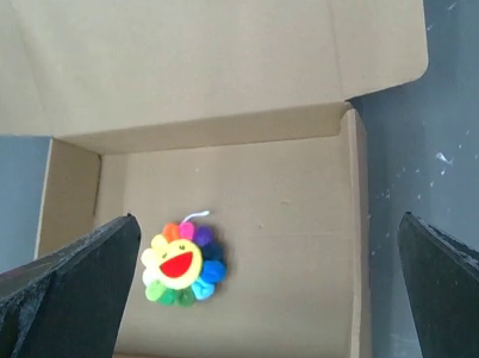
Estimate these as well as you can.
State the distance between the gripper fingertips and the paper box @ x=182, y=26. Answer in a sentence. The distance from the fingertips to the paper box @ x=182, y=26 is 22.0cm.
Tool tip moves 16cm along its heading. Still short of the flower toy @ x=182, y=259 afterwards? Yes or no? No
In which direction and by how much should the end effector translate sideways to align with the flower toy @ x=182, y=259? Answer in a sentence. To line the gripper up with the flower toy @ x=182, y=259, it needs to move 7.4cm to the left.
